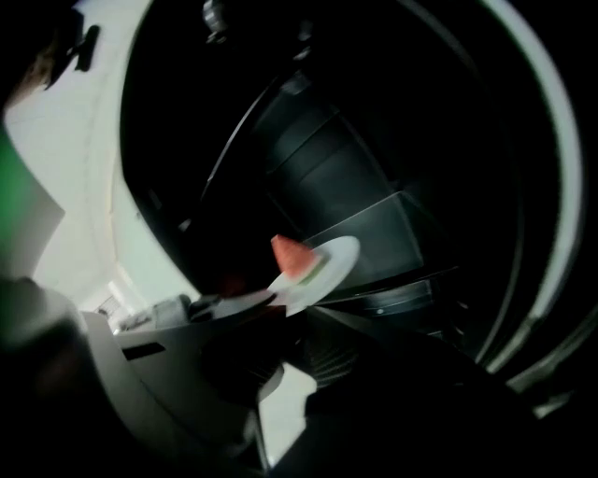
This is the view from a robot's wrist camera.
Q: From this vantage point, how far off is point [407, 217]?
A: 28.3 cm
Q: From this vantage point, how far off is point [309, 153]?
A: 29.5 cm
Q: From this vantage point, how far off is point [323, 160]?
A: 29.3 cm
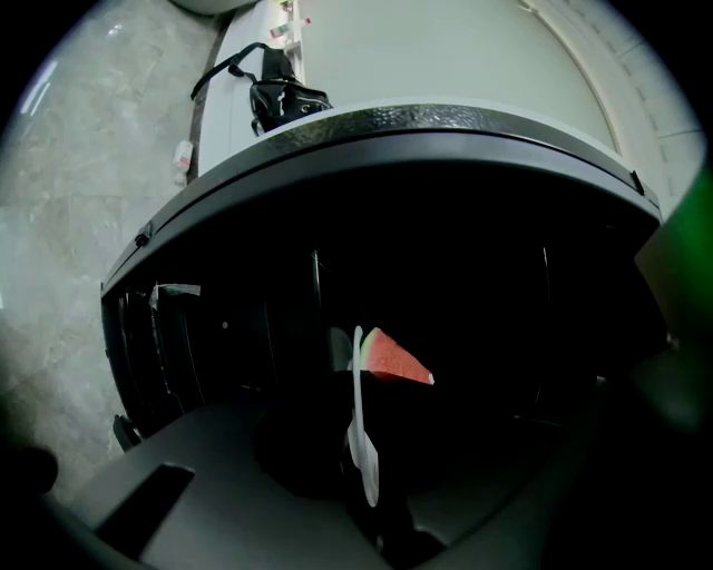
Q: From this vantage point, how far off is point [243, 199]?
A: 5.8 cm
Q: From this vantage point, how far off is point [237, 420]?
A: 28.4 cm
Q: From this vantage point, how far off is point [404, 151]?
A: 4.8 cm
